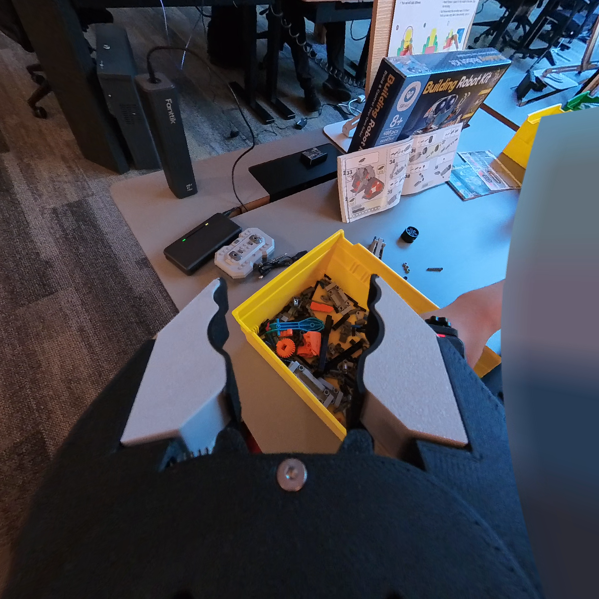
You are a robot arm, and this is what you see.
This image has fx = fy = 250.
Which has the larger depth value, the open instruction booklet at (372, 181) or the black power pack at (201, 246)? The open instruction booklet
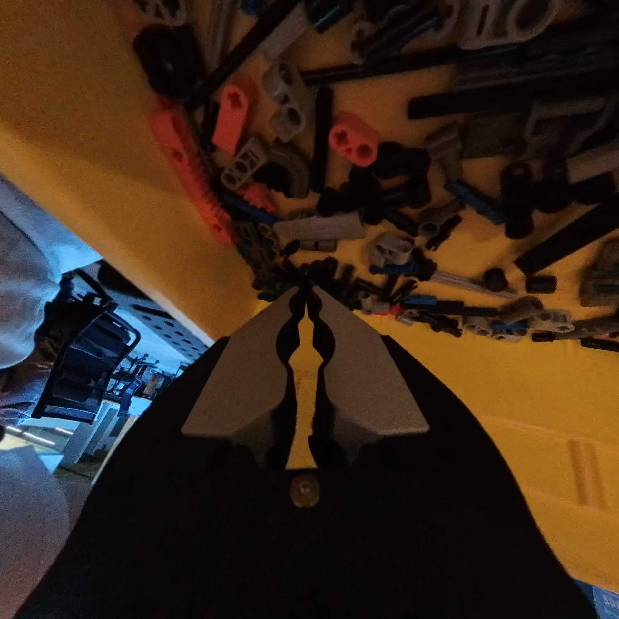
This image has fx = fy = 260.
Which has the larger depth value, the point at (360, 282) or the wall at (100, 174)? The point at (360, 282)
